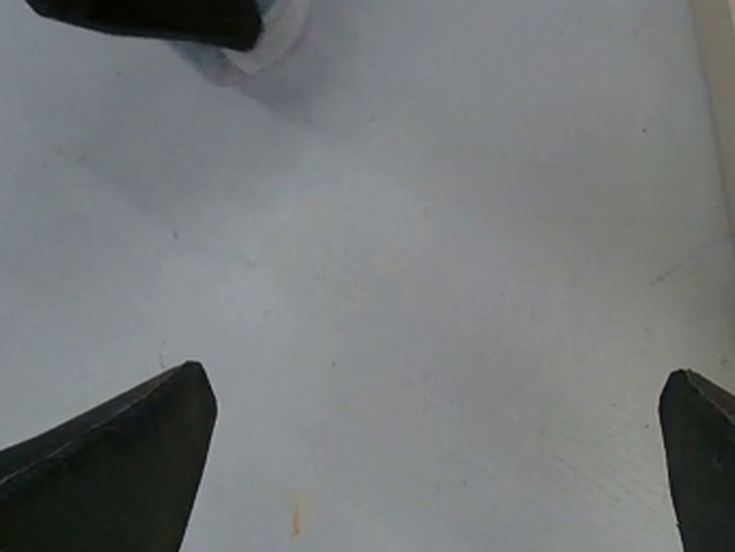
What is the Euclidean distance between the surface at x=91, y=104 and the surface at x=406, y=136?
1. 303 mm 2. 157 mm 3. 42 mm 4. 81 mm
2.

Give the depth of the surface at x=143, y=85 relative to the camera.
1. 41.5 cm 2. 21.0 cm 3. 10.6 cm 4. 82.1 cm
1.

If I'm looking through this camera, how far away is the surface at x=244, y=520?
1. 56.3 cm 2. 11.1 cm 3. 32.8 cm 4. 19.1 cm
3.

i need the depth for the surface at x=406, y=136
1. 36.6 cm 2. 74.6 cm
1.

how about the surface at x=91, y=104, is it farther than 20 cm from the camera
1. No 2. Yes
2.

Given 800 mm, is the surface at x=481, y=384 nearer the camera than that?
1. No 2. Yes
2.

